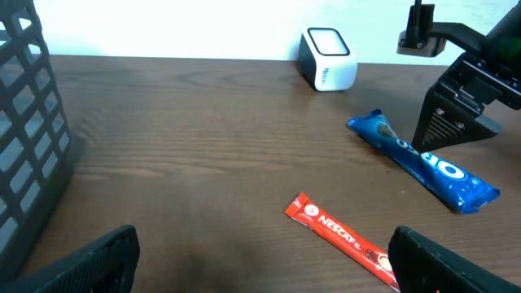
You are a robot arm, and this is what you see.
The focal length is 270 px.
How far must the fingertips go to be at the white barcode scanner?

0.444 m.

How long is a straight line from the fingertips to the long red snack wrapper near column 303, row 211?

0.196 m.

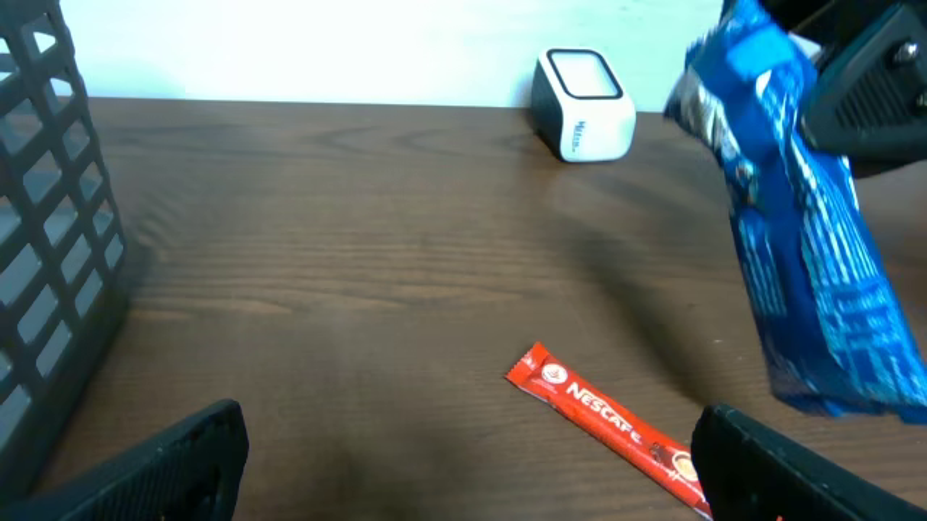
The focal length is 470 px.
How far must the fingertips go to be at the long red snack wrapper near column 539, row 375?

0.196 m.

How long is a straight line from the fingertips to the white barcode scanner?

0.445 m.

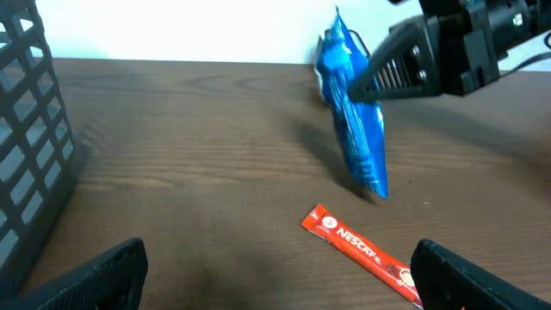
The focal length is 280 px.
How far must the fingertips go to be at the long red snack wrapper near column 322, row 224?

0.195 m.

